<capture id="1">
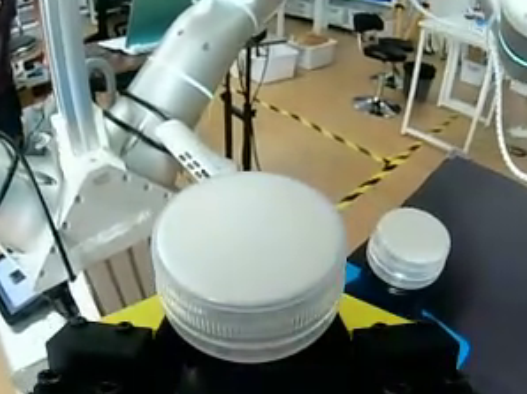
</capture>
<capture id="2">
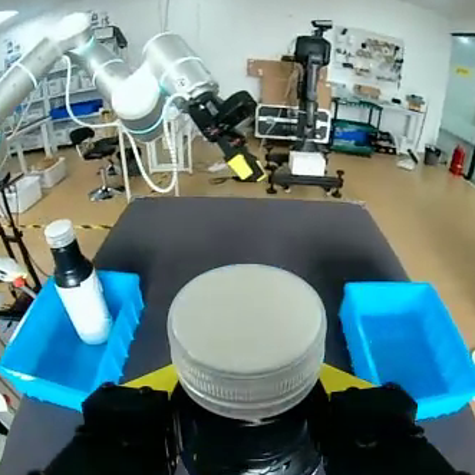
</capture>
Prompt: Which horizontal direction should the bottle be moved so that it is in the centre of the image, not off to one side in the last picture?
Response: right

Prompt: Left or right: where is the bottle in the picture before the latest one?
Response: right

